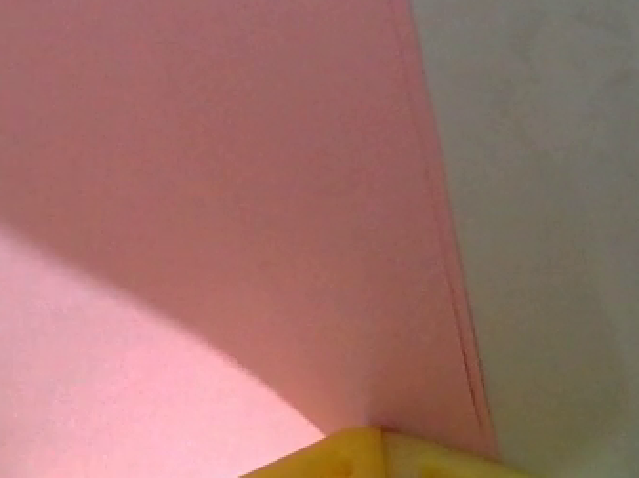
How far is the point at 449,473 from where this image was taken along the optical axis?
0.258 ft

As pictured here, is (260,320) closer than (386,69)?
No

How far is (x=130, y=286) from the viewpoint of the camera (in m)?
0.118

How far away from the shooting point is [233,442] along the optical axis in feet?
0.394

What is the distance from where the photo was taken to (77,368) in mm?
156

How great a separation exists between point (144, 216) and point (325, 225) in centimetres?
3.6

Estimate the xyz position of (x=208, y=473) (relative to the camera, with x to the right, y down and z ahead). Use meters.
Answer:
(-0.019, 0.040, 0.134)

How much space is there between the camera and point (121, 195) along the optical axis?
0.105m

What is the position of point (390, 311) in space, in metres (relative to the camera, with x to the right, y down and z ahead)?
(0.007, 0.007, 0.076)

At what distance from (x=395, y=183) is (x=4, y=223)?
100 mm

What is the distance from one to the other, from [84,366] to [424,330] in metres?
0.097

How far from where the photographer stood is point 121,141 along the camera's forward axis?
3.84 inches

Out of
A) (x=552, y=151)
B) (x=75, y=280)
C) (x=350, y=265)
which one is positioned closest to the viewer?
(x=552, y=151)

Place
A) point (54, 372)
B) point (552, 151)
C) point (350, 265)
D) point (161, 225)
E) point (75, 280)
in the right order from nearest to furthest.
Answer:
point (552, 151), point (350, 265), point (161, 225), point (75, 280), point (54, 372)

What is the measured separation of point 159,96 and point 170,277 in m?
0.030

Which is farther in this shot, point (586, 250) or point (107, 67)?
point (107, 67)

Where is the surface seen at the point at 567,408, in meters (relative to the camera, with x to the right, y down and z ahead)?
(0.023, 0.016, 0.068)

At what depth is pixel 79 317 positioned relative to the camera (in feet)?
0.460

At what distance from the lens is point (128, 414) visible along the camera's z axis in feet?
0.486

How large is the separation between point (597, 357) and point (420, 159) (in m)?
0.022

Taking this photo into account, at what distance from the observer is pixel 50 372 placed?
17.1cm

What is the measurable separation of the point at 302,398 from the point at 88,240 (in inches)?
1.78

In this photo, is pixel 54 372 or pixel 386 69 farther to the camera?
pixel 54 372
